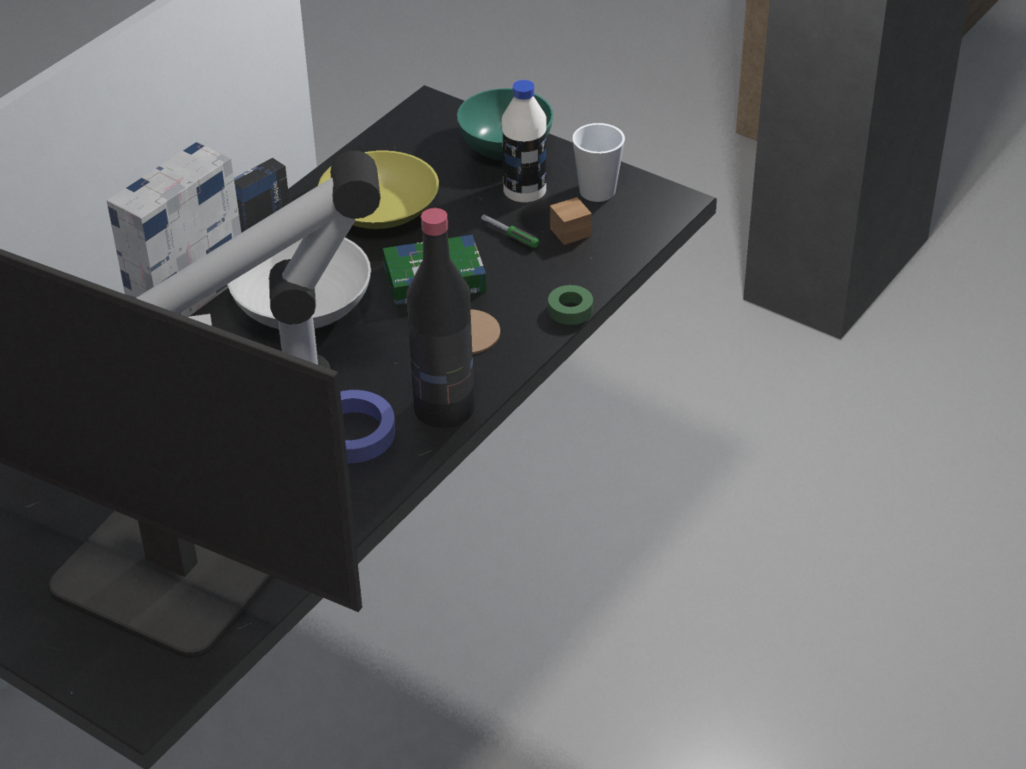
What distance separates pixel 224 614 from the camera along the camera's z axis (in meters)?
2.115

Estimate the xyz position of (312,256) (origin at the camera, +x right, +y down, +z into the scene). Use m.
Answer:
(-0.238, -0.152, 2.243)

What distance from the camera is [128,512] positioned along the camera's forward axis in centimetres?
211.3

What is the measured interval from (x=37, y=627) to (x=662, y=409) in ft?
5.337

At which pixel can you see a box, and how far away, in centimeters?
[173, 219], 241.0 centimeters

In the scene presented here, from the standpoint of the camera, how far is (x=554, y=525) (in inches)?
129.66

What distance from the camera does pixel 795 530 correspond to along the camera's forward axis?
3278mm

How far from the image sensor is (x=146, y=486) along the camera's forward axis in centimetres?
206.1

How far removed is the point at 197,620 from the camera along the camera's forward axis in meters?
2.109

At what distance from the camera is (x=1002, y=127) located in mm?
4172

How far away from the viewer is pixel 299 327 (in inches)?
91.01

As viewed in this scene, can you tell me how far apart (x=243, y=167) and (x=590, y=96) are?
4.641ft

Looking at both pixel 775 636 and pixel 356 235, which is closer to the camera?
pixel 356 235

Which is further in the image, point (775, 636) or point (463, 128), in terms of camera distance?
point (775, 636)

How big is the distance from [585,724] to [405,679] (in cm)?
30.1

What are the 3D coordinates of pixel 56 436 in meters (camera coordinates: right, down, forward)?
(-0.506, 0.057, 2.089)

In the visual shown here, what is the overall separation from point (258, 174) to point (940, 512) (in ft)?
4.585

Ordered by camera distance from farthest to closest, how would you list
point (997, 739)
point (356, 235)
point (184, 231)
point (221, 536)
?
1. point (997, 739)
2. point (356, 235)
3. point (184, 231)
4. point (221, 536)

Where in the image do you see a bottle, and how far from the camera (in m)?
(439, 331), 2.244 m
